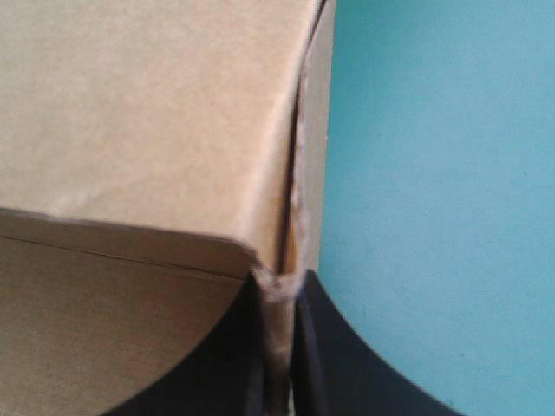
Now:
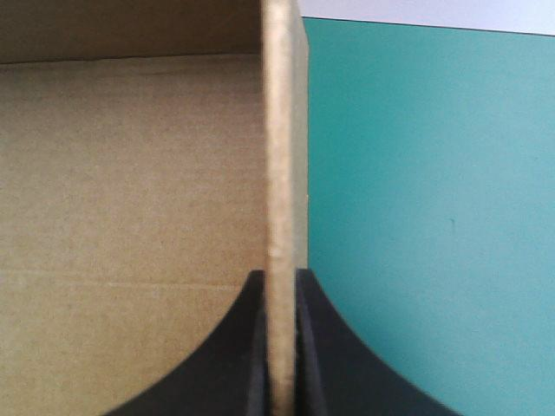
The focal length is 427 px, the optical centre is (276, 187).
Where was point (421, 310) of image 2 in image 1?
[495, 273]
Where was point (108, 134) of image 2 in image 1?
out of view
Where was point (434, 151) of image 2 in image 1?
[522, 95]
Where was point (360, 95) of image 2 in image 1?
[438, 15]
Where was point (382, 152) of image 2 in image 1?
[461, 88]
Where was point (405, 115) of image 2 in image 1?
[491, 48]
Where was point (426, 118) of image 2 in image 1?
[516, 55]
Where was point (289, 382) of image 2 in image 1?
moved
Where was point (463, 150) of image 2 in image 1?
out of view
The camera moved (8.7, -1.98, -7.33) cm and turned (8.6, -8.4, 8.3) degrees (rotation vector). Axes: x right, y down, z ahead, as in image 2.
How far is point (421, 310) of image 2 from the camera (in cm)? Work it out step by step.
Match in image 1: (495, 273)
Lens distortion: small
Without the rotation = (495, 273) rotated by (-8.6, 8.4, -8.3) degrees = (609, 312)
Parallax in x = 609 - 421 = 188 px
Pixels from centre = 609 - 276 = 333 px
Depth = (focal length * move right - pixels from centre * move ahead) / parallax = (427 * 8.7 - 333 * (-7.33)) / 188 = (3714.9 - (-2440.89)) / 188 = 6155.79 / 188 = 32.7 cm
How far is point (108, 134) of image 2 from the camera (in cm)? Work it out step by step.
Match in image 1: out of view, so can't triangulate
Depth: about 18.6 cm
